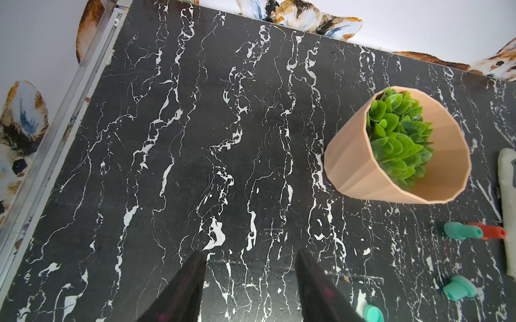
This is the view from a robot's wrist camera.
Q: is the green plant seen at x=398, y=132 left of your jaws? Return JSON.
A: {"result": false}
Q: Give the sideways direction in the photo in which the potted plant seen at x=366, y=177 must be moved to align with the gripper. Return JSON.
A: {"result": "left"}
